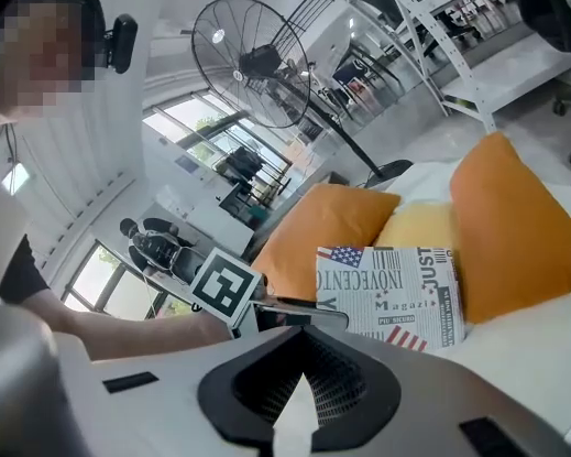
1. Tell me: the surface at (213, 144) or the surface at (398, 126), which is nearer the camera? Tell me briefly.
The surface at (398, 126).
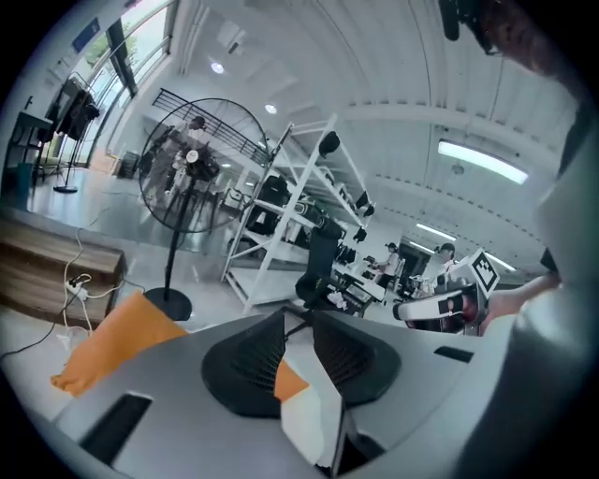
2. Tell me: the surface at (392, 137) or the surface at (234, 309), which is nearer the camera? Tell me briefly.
The surface at (234, 309).
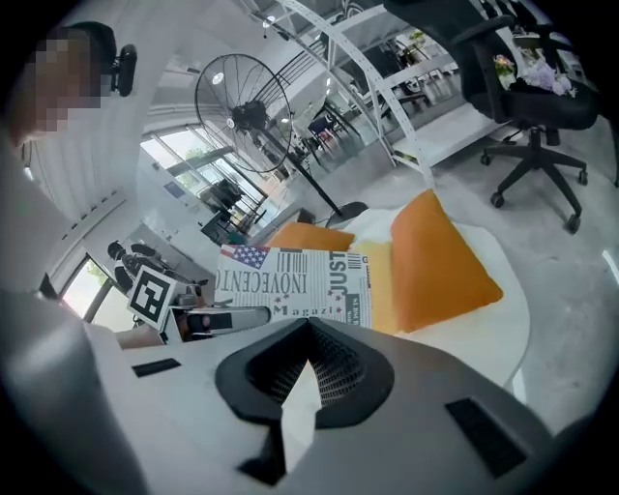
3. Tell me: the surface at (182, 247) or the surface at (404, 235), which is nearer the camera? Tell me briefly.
The surface at (404, 235).
